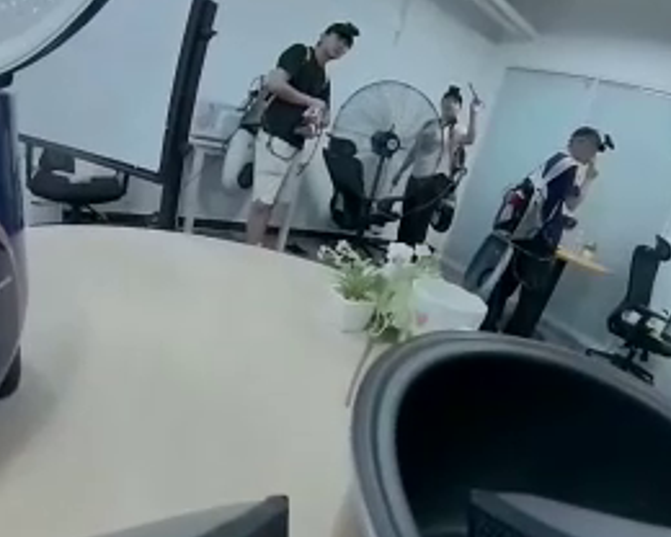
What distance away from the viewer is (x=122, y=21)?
0.632 metres

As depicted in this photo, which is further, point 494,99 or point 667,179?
point 494,99

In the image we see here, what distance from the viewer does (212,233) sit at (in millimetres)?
3071

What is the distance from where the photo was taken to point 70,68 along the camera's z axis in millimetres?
692

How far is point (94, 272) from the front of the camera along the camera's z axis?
0.481m

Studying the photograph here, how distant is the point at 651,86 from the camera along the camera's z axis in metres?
2.627

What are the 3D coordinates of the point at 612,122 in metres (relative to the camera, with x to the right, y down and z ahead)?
(2.455, -1.381, 2.920)

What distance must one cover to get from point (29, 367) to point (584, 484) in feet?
1.408

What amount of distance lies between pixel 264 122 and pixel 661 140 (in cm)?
316.2

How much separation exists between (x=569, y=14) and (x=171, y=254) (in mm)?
4539

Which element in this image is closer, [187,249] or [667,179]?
[187,249]

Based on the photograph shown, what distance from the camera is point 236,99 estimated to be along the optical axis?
9.429ft

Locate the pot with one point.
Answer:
(579, 416)

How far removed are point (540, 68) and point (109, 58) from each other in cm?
417.2

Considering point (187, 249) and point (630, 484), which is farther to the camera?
point (187, 249)

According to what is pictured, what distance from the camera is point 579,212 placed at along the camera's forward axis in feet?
10.382

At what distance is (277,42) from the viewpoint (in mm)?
2860

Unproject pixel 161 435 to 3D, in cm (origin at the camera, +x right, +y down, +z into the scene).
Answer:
(-13.1, 12.1, 26.2)
